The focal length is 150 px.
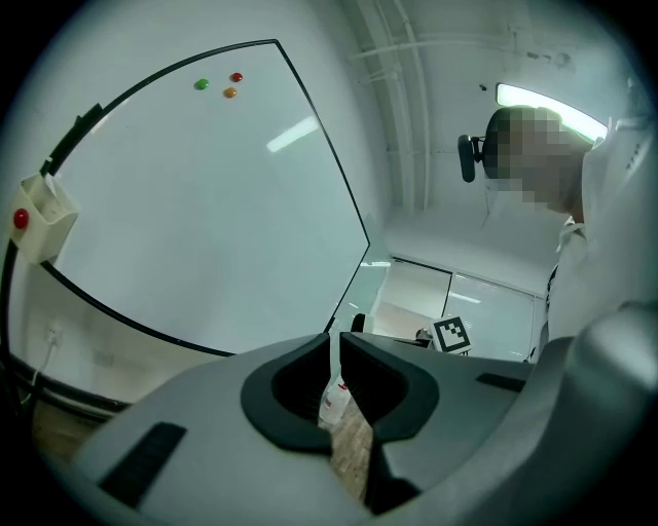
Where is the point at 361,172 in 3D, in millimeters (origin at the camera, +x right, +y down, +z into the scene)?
(340, -990, 1567)

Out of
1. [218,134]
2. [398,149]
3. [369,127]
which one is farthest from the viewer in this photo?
[398,149]

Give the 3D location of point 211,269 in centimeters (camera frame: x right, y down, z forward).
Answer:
(-31.8, 2.3, 35.5)

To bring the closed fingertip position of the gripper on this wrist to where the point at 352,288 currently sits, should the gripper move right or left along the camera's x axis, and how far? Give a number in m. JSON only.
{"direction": "right", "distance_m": 0.206}

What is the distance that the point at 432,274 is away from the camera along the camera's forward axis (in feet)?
6.784

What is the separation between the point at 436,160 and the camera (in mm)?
1768

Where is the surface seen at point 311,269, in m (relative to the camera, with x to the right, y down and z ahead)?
(-0.087, 0.038, 0.680)

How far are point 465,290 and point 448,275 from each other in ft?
1.067

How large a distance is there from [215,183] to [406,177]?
2.536 meters

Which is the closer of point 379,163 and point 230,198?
point 230,198

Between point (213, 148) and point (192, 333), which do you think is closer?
point (213, 148)

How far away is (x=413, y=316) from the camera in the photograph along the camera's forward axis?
2.019 m

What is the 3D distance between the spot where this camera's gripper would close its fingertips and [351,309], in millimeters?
1577

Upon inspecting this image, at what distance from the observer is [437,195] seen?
2233 millimetres

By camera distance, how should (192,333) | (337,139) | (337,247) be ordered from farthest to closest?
(337,139) > (337,247) > (192,333)

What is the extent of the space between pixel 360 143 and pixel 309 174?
4.298ft

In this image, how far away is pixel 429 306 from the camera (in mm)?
1916

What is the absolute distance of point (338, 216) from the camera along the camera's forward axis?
74.7 cm

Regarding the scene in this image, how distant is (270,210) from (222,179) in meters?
0.169

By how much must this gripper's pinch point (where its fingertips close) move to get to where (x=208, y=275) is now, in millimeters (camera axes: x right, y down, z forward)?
(-334, -14, 241)

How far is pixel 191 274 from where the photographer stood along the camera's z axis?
1.034 ft

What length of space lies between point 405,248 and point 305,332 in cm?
217.2

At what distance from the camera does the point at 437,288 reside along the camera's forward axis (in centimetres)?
196.4

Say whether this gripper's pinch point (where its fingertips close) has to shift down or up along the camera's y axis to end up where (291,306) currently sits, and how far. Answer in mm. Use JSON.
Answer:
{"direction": "down", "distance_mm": 140}

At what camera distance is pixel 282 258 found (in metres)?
0.540

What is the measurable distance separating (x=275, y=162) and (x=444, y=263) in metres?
2.487

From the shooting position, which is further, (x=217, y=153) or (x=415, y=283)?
(x=415, y=283)
